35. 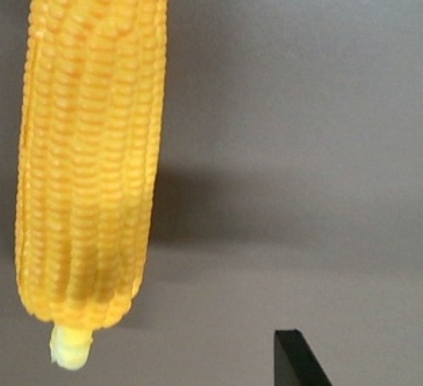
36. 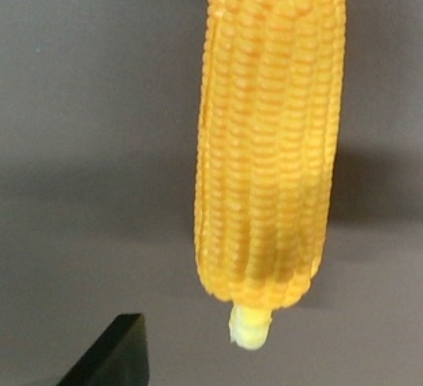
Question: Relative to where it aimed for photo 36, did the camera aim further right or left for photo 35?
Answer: Right.

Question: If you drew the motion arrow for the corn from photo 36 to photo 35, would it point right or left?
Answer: Left.

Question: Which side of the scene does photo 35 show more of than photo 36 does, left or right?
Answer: Right.

